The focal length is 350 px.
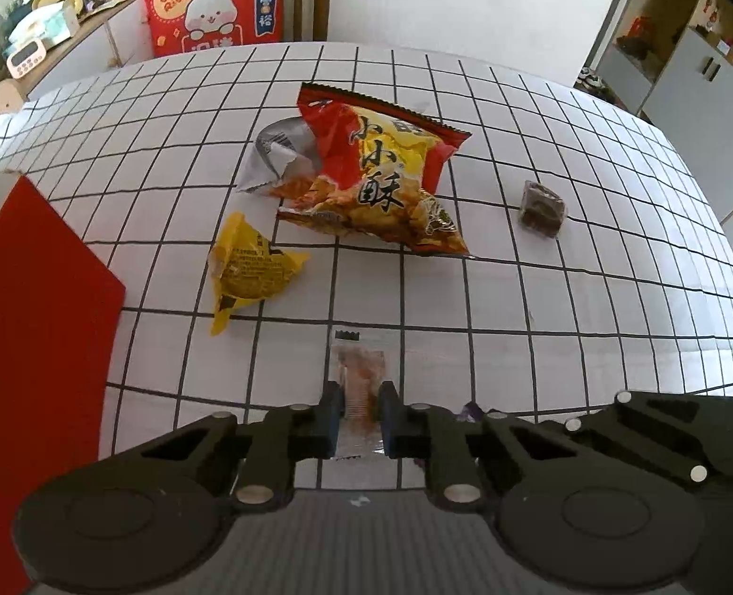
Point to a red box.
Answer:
[41, 321]

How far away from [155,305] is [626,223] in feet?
1.190

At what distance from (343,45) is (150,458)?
0.409 meters

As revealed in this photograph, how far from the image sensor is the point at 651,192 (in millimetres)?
271

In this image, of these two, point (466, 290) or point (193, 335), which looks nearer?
point (193, 335)

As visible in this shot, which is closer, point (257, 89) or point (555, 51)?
point (257, 89)

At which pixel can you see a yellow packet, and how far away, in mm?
[249, 270], 164 mm

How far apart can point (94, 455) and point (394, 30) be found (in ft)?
3.549

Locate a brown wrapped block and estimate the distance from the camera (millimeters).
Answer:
(542, 208), 205 millimeters

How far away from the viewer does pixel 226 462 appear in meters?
0.074

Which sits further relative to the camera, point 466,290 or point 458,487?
point 466,290

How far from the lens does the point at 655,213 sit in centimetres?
25.7

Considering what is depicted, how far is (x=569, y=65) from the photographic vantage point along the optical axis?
2.688 feet

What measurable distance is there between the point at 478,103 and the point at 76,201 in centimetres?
36.7

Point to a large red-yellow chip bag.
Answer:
(376, 179)

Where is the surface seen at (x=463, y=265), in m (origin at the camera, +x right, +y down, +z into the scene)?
(0.058, -0.019, 0.206)

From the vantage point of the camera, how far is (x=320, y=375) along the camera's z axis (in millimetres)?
171

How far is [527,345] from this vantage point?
0.187m

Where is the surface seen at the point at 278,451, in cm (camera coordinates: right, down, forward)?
(-2.0, 3.4, 7.2)

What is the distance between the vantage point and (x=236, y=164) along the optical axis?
0.751ft

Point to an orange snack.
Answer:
[358, 378]

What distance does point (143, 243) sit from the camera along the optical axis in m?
0.196

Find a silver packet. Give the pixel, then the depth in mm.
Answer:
(278, 151), 184 mm
